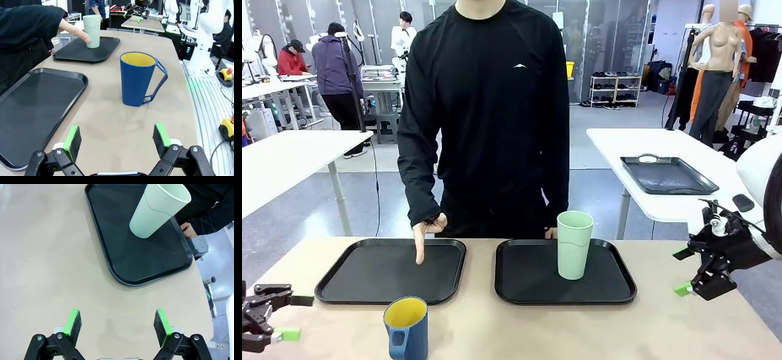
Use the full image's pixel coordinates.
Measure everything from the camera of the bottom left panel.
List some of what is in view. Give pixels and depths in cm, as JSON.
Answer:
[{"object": "pale mint tumbler", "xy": [157, 211], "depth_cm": 22.9}]

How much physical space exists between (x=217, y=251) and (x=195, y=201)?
1.969 m

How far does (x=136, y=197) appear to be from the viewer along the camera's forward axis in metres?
0.377

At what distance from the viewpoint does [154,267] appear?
1.048 ft

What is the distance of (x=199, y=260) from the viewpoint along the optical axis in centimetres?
156.2

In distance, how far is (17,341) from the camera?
199mm

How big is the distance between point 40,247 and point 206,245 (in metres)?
1.357

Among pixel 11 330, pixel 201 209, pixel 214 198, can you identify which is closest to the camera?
pixel 11 330

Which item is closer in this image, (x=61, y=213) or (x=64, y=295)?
(x=64, y=295)

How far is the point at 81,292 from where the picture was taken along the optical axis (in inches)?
10.42

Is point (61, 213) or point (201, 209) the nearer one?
point (61, 213)

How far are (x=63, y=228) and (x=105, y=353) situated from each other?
0.301m

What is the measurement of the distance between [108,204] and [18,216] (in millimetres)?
263

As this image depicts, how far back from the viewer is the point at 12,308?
0.215 metres

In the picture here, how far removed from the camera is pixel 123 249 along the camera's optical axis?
311 mm

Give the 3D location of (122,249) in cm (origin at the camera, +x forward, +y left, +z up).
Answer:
(31.1, -1.2, 6.0)

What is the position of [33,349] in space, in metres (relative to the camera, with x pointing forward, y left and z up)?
(0.069, 0.059, -0.053)

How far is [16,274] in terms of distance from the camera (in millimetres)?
235
